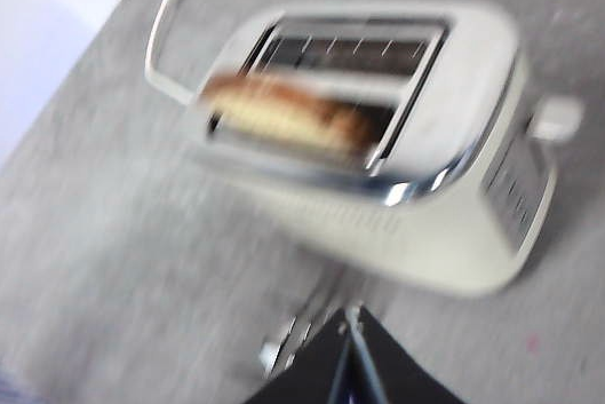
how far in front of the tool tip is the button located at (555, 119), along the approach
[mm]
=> Estimated 216mm.
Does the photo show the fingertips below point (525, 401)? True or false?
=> False.
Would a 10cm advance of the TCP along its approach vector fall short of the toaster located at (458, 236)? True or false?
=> True.
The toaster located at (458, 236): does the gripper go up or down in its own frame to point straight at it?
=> Go down.
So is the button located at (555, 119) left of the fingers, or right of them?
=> My answer: right.
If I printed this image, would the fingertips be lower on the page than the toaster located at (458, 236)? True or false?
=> True.
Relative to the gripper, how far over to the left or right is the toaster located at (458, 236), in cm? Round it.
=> 7cm right.
